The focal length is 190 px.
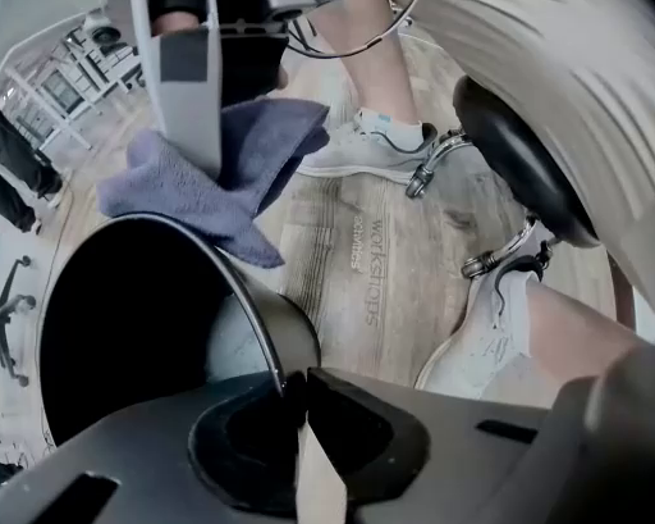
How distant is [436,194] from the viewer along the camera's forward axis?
1.249ft

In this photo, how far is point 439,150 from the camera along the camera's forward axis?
0.978 ft

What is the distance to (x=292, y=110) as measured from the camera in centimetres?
10.8

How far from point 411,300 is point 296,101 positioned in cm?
30.9

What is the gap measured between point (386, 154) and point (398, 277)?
0.723 ft

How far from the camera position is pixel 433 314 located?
30.3cm

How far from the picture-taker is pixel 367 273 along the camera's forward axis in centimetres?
32.6

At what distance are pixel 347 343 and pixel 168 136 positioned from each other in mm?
312

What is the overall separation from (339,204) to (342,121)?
0.270 m

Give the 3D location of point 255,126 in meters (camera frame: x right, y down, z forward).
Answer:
(-0.042, -0.085, 0.101)

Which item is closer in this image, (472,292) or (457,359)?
(457,359)

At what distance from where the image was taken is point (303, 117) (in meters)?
0.110

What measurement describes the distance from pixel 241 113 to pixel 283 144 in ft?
0.108

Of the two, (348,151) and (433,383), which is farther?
(348,151)

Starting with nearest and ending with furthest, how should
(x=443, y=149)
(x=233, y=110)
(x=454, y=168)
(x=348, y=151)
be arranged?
(x=233, y=110)
(x=443, y=149)
(x=348, y=151)
(x=454, y=168)

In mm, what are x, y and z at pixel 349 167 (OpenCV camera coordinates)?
(48, -192, 375)

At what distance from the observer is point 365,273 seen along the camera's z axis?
32.6cm

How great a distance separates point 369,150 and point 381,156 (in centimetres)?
2.6

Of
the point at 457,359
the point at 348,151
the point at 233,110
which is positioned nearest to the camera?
the point at 233,110

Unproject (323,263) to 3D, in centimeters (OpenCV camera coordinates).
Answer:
(-0.7, 0.2, 33.2)

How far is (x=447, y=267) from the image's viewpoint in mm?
330

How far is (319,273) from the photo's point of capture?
0.326m

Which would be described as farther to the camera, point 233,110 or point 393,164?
point 393,164
